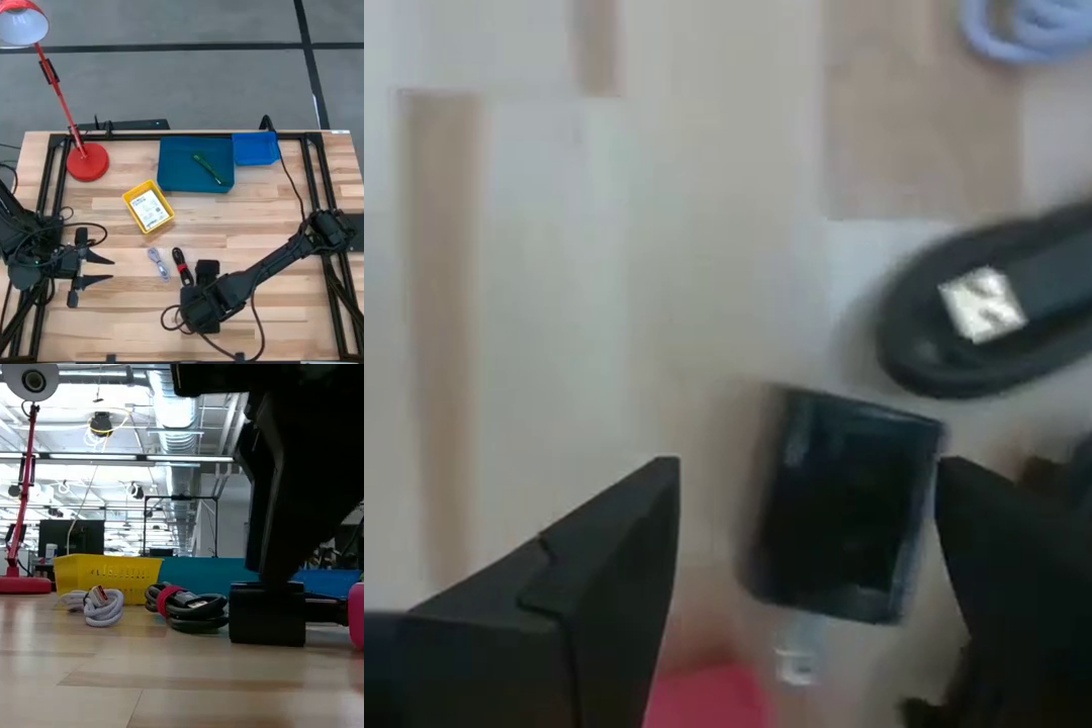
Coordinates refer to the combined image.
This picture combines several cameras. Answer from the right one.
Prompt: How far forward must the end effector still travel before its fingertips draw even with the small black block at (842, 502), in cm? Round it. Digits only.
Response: 2

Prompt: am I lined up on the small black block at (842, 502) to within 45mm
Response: Yep.

